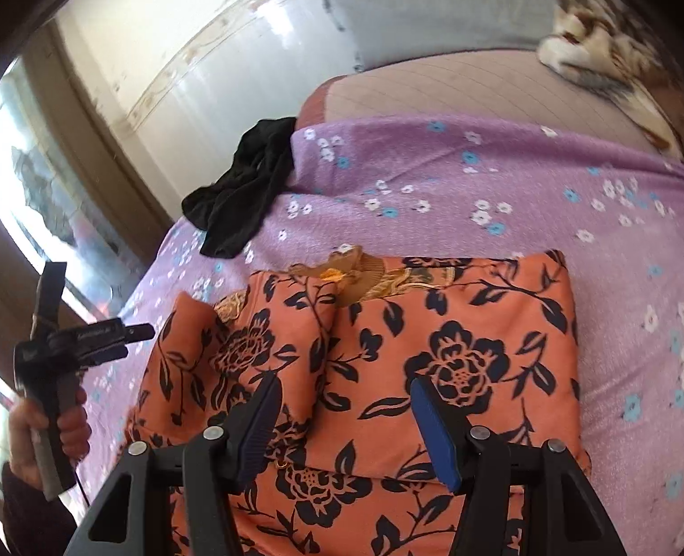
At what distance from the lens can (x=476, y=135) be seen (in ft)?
1.057

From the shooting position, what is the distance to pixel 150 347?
365 mm

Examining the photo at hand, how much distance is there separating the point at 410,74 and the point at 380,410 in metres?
0.491

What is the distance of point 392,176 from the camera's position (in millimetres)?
427

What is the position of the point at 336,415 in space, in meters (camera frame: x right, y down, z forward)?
(-0.004, 0.096, 0.177)

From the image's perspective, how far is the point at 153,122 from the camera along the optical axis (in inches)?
30.72

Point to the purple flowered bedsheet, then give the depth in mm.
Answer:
(496, 187), 310 mm

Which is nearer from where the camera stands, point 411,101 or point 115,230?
point 411,101

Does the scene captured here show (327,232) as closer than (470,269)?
No

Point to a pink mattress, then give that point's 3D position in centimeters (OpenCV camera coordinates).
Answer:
(451,88), at (16.6, -29.8, 32.7)

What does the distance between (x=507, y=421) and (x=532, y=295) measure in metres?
0.091

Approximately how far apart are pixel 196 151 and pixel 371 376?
1.047m

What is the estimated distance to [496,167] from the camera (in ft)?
1.081

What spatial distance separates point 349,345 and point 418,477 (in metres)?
0.117

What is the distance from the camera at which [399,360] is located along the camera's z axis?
0.189 meters

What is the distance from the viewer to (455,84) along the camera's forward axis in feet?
1.062

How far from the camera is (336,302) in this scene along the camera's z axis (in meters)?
0.242

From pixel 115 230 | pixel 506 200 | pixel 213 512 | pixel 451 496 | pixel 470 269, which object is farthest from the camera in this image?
pixel 115 230

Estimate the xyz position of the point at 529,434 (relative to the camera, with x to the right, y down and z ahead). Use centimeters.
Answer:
(11.1, 8.8, 11.4)

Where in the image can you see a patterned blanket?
(617, 48)
